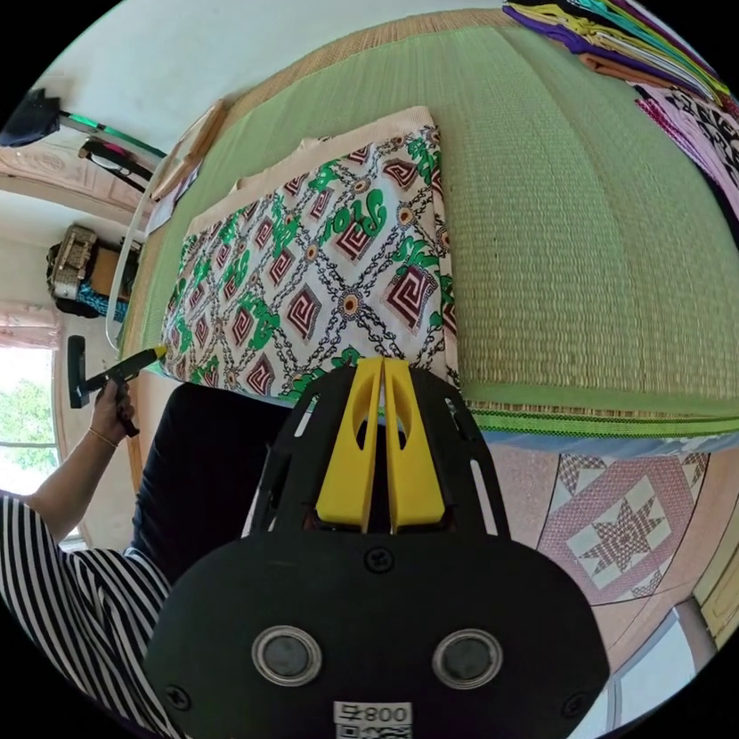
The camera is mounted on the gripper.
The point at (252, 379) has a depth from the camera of 27.8 cm.
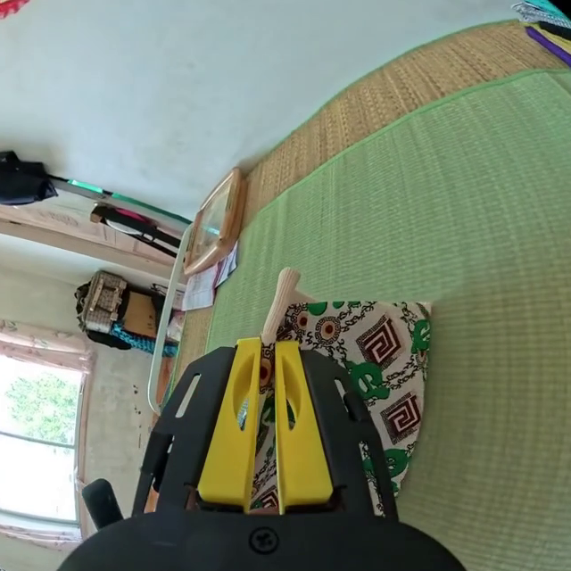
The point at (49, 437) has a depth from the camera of 176.7 cm.
